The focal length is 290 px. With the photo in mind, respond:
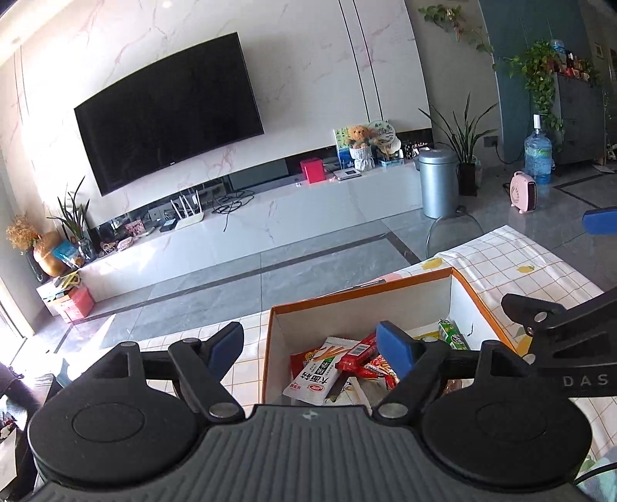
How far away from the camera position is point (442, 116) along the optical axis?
5.914ft

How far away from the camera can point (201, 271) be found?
5.825ft

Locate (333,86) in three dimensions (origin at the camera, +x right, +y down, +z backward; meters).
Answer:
(0.152, -1.106, -1.621)

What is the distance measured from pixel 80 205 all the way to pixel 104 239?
349 mm

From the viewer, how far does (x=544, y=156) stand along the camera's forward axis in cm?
164.7

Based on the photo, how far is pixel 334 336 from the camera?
0.468m

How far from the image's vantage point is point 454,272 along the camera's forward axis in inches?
16.00

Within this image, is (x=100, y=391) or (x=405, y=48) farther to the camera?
(x=405, y=48)

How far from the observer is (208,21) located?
127.0 centimetres

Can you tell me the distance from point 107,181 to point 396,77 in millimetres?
2096

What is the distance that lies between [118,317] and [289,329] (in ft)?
5.334

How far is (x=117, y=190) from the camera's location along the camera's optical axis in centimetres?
168.2

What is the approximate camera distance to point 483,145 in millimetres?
1958

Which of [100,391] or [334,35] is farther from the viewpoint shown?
[334,35]

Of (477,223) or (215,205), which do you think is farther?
(215,205)

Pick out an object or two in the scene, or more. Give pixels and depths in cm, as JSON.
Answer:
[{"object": "checked cloth", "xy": [540, 270], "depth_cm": 48.4}, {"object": "green roll", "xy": [451, 333], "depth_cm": 40.8}, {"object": "red bar", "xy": [357, 352], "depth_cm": 39.0}, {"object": "white stick-biscuit pack", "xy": [314, 373], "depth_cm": 39.0}, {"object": "open orange-rimmed cardboard box", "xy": [455, 297], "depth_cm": 41.8}]

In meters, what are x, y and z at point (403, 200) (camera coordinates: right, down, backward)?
(0.613, -0.376, -1.792)

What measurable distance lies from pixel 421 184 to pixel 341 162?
0.549 metres
